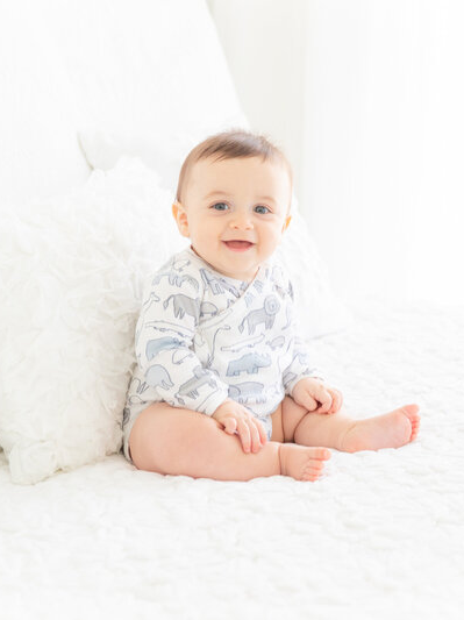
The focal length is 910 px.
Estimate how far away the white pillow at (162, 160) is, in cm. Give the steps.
Opposite edges: (77, 141), (247, 129)
Actual span ~ 31.1 cm
Span in the image = sqrt((247 - 77)**2 + (141 - 129)**2) = 170 px
Distance = focal length * actual span / span in the image = 910 * 31.1 / 170 = 166.5 cm
